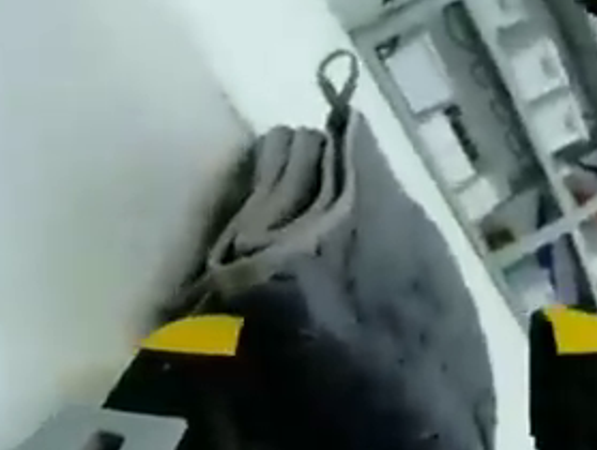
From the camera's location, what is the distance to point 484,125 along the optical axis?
2.85 meters

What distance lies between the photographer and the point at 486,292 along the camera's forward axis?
986mm

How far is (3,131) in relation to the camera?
108mm

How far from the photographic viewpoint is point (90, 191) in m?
0.14

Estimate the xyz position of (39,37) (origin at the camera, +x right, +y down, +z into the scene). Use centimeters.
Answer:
(-9.4, -5.7, 13.2)

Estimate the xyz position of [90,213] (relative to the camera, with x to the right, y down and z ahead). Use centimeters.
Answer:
(-6.4, 0.0, 13.2)

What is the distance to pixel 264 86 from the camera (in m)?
0.32

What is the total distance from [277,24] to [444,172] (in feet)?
7.78

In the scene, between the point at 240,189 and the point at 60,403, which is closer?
the point at 60,403

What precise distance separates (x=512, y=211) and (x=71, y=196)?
3.47 metres

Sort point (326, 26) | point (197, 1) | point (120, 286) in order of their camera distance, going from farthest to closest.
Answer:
point (326, 26) → point (197, 1) → point (120, 286)

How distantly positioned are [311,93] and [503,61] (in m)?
1.92

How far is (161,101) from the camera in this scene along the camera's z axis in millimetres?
193

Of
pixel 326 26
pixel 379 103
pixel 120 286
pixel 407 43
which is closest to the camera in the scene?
pixel 120 286

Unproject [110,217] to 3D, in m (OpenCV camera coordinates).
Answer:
(-0.060, 0.000, 0.138)

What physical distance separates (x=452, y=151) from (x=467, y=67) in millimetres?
595

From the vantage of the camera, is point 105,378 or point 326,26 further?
point 326,26

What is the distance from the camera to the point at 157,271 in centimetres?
14.9

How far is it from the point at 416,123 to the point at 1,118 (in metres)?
2.56

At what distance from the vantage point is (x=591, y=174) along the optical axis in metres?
2.92

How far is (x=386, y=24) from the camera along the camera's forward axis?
2.01m

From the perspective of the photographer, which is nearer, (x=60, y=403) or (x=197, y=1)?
(x=60, y=403)

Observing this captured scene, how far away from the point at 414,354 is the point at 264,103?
0.670 ft
